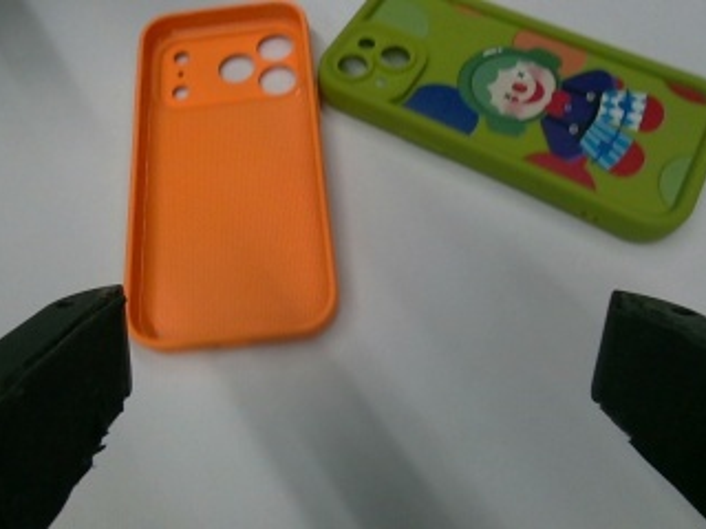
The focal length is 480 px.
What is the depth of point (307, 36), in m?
0.211
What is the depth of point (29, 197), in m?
0.202
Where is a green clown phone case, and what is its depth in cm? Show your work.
Pixel: (587, 124)
Edges: (340, 35), (705, 174)
Apparent size = sqrt((705 - 340)**2 + (174 - 35)**2) = 391 px
True size ~ 14.9 cm
Depth = focal length * true size / apparent size = 480 * 14.9 / 391 = 18.3 cm
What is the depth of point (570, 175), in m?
0.175
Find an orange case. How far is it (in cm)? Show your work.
Pixel: (230, 276)
Edges: (132, 184), (321, 167)
Apparent size = sqrt((321 - 132)**2 + (184 - 167)**2) = 190 px
True size ~ 7.6 cm
Depth = focal length * true size / apparent size = 480 * 7.6 / 190 = 19.2 cm
